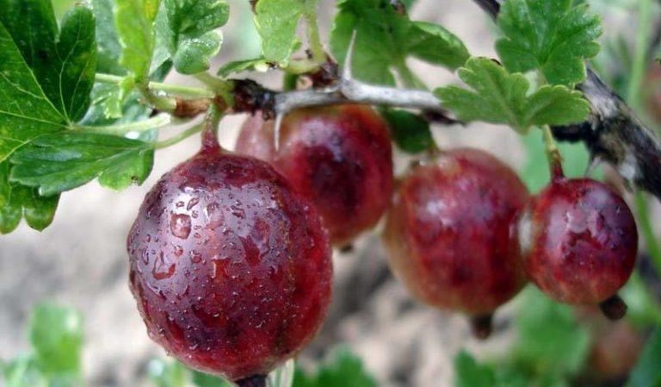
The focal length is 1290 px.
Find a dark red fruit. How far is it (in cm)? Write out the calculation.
Pixel: (229, 265)
Endpoints: (198, 154), (262, 378)
Span in pixels = sqrt((262 - 198)^2 + (378 - 154)^2) = 233 px
Actual span: about 2.4 cm
Distance = focal length * actual span / span in pixels = 1290 * 2.4 / 233 = 13.3 cm
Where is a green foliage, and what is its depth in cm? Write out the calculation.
Pixel: (509, 99)
Endpoints: (437, 89), (589, 111)
Span in pixels = sqrt((589 - 437)^2 + (111 - 89)^2) = 154 px
Actual span: about 1.7 cm
Distance = focal length * actual span / span in pixels = 1290 * 1.7 / 154 = 14.2 cm
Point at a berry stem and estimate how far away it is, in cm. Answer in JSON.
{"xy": [552, 154], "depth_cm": 14.8}
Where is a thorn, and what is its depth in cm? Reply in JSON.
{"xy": [349, 58], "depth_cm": 16.2}
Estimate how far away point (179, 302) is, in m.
0.13
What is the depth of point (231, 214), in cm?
13.4
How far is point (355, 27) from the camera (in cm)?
15.8
